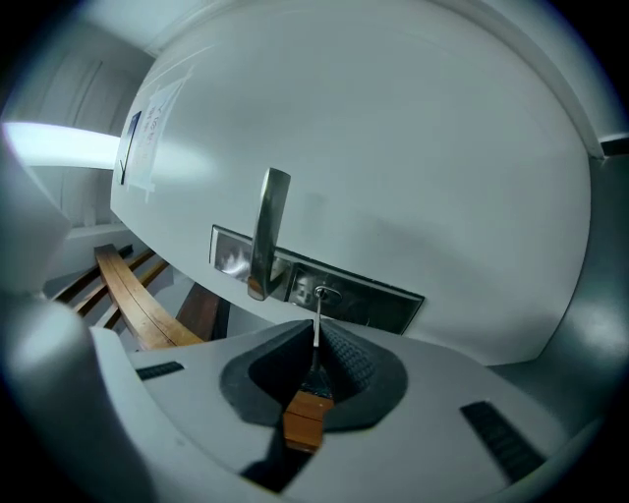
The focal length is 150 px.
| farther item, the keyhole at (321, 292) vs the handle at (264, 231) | The keyhole. |
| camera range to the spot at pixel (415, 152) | 6 inches. |
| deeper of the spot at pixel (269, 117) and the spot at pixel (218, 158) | The spot at pixel (218, 158). |
